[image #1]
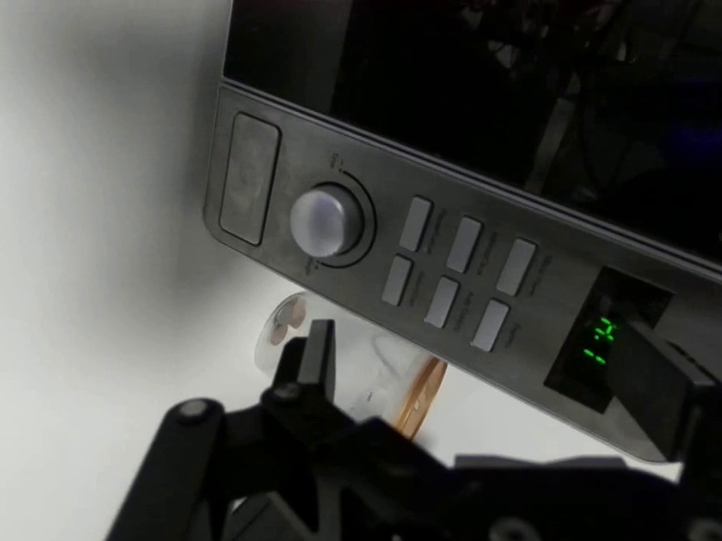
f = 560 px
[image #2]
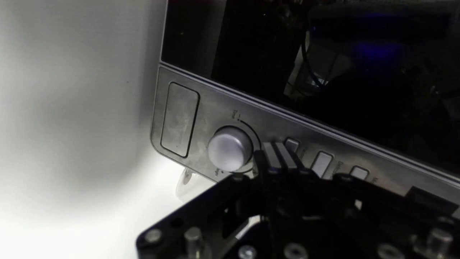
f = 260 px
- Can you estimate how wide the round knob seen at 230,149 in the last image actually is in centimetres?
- 3.1 cm
